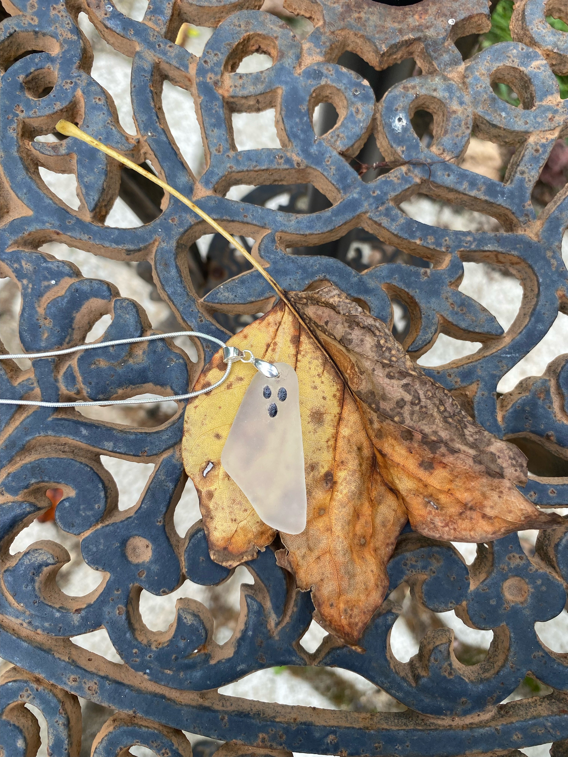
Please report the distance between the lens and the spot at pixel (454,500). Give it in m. 0.130 m
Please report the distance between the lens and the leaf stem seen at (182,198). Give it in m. 0.137 m
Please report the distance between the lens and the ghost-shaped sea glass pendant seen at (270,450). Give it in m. 0.129 m
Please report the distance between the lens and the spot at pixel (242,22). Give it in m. 0.162 m
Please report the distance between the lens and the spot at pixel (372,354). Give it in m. 0.130 m
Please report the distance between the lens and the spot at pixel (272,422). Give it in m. 0.129 m
